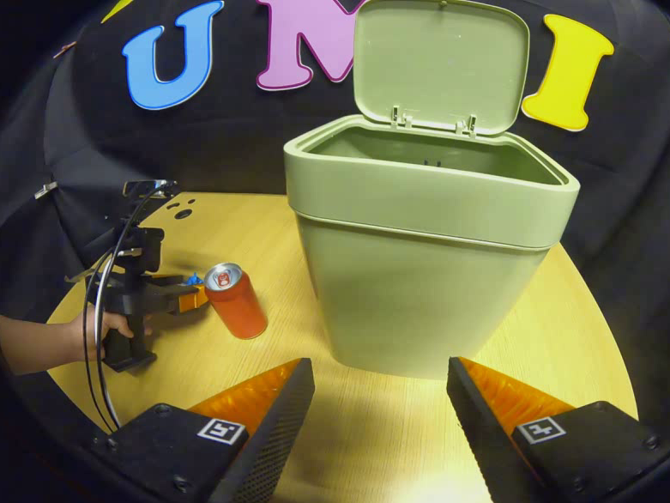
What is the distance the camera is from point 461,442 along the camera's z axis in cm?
21.9

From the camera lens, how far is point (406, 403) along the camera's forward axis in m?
0.276

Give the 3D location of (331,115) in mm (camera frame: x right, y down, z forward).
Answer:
(-16, -295, 473)

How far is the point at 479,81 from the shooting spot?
0.685ft

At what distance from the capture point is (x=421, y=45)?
0.201m

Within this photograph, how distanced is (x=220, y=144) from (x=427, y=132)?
528mm

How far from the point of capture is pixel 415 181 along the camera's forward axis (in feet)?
0.443

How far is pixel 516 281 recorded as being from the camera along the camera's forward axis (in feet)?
0.513

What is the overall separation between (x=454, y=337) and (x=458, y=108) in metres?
0.269

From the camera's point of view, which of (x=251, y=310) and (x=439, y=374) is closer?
(x=439, y=374)

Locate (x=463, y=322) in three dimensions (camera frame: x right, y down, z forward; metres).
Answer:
(0.103, 0.066, 0.200)

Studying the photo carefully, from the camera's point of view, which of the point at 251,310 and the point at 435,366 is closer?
the point at 435,366

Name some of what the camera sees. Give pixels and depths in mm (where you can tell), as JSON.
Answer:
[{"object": "green bin", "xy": [423, 275], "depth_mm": 178}, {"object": "can", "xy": [235, 299], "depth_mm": 322}, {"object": "round wooden table", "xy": [379, 455], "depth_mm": 224}, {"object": "cable", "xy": [99, 343]}]

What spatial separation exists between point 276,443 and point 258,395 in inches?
1.22

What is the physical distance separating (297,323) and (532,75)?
609 mm

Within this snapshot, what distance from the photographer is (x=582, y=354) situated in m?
0.257

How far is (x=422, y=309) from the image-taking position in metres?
0.202

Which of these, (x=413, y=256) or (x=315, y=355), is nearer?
(x=413, y=256)
